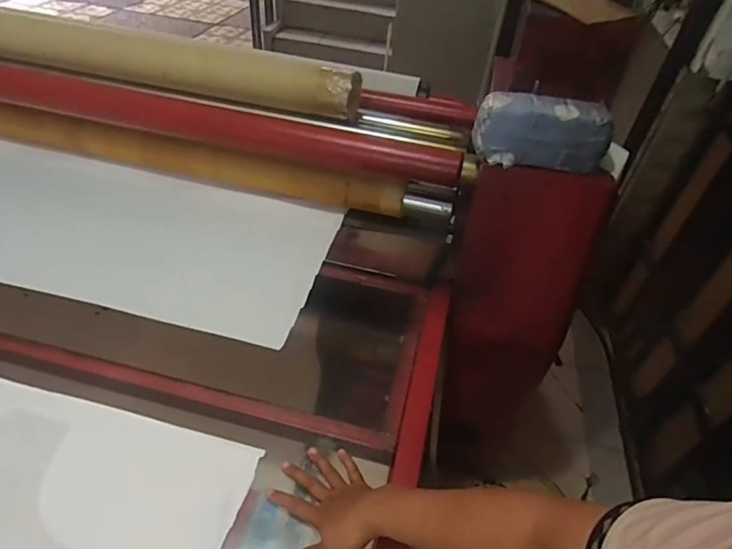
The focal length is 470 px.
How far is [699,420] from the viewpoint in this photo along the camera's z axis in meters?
1.41

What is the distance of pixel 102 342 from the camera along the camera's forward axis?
3.192ft

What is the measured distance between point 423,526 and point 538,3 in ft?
3.39

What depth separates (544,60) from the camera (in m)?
1.05

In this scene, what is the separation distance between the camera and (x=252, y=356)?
105.4 centimetres

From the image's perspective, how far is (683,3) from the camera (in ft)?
5.70

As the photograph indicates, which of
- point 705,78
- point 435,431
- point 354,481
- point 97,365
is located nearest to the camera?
point 354,481

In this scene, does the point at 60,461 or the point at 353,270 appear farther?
the point at 353,270

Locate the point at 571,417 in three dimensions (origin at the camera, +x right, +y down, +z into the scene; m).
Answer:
(0.763, 0.531, 1.752)

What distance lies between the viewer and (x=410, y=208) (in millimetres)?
1076

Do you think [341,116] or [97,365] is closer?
[97,365]

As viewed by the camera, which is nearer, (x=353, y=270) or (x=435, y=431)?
(x=353, y=270)

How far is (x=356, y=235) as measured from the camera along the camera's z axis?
1.11 m

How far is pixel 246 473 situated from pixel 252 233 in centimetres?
54.9

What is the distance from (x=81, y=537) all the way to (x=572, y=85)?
1.19m

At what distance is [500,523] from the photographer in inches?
16.96

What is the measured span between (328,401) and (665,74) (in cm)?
173.1

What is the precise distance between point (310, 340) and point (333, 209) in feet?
1.05

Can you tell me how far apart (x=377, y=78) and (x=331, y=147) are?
47.4 cm

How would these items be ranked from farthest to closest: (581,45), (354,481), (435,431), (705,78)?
(705,78) → (435,431) → (581,45) → (354,481)

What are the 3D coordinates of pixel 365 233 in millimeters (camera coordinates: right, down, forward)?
(0, -95, 1108)

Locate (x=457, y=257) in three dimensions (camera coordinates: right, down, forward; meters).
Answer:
(0.209, -0.040, 1.081)

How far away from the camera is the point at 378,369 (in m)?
1.39
